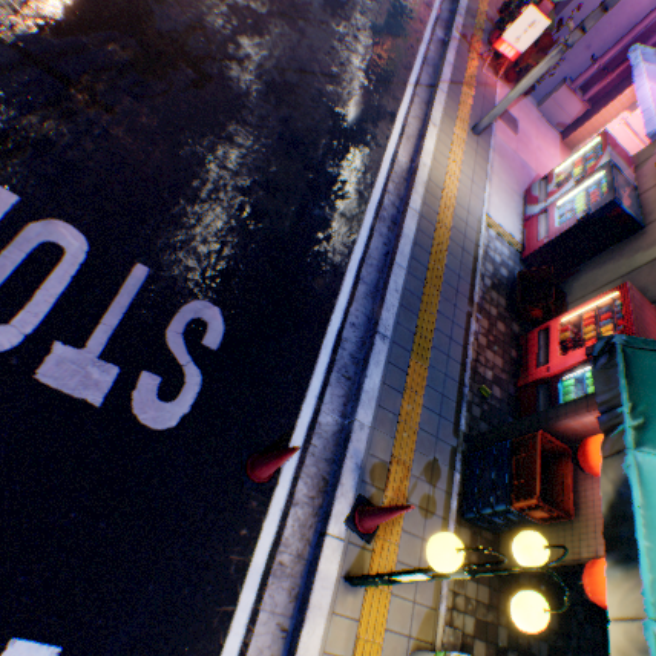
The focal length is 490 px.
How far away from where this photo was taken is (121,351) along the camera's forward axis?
504cm

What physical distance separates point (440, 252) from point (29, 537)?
6.64 metres

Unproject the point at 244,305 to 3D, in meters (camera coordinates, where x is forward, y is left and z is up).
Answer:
(6.00, 0.94, 0.24)

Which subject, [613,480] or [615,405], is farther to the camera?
[615,405]

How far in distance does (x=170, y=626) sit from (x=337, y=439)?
8.17 ft

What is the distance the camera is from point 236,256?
6257 millimetres

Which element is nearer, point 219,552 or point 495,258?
point 219,552

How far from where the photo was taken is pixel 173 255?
19.1 ft

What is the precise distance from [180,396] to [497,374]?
16.3 feet

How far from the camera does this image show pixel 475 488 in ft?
19.8

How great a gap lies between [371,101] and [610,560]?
8.60 m

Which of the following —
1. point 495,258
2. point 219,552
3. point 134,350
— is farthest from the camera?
point 495,258

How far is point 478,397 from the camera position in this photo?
7232 millimetres

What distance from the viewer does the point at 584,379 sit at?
6742mm

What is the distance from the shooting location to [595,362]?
4527mm

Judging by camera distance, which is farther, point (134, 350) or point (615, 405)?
point (134, 350)

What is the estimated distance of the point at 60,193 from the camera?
5457 mm

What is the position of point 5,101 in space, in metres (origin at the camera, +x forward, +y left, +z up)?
(5.60, 3.19, 2.24)

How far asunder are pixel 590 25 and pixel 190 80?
703 cm

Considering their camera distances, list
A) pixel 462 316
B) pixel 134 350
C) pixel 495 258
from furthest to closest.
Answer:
pixel 495 258
pixel 462 316
pixel 134 350

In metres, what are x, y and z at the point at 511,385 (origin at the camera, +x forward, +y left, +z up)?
(7.79, -3.07, -0.97)

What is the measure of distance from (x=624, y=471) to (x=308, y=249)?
4790 millimetres

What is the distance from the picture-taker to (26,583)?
3.89 meters
